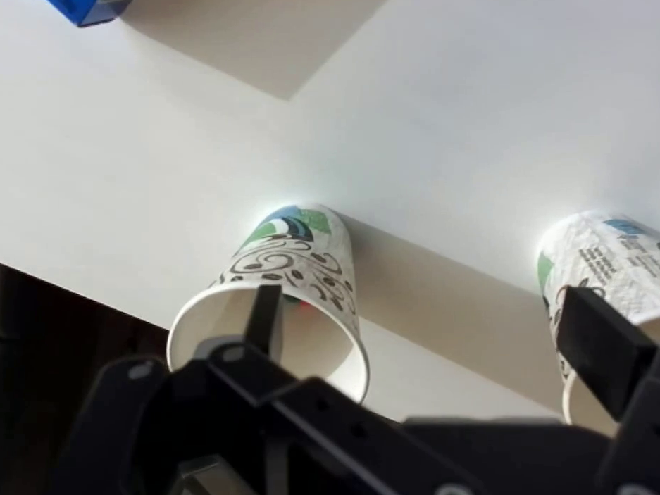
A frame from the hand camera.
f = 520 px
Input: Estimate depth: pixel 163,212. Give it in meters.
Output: Looks like 0.318 meters.
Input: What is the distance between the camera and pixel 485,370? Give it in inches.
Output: 13.9 inches, roughly.
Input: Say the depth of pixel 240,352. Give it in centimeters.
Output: Estimated at 11.5 centimeters.
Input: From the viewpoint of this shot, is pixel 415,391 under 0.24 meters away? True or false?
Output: False
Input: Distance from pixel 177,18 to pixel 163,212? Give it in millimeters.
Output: I'd say 113 millimeters.
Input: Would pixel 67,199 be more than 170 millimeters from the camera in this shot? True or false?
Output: True
